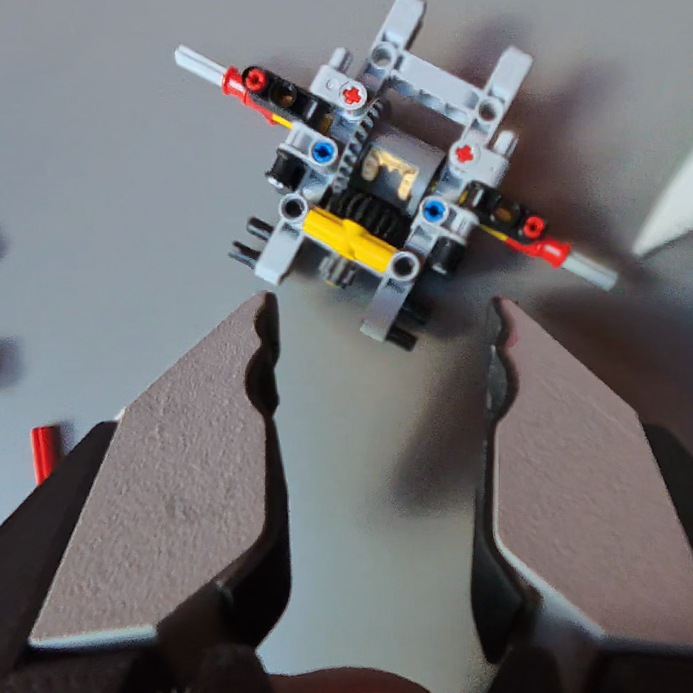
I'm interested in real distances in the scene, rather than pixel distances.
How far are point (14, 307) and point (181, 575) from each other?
12.8 cm

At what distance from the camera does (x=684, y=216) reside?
0.133 meters

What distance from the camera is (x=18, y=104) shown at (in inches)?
6.96

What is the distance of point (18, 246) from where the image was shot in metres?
0.170

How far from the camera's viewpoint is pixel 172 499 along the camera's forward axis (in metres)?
0.080

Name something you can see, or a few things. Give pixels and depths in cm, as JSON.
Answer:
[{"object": "small grey gear assembly", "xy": [389, 173], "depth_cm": 15.0}]

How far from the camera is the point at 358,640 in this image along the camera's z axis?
15.2 centimetres

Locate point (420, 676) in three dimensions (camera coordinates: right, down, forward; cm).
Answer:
(2.0, 8.8, 15.0)

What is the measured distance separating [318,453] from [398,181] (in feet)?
0.252

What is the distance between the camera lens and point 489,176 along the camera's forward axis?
0.467ft

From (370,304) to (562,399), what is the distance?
67 millimetres

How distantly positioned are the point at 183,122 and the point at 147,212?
0.098ft

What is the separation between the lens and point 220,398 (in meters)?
0.098

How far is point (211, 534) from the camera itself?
75 mm

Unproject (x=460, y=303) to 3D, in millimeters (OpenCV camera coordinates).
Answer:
(34, -13, 165)
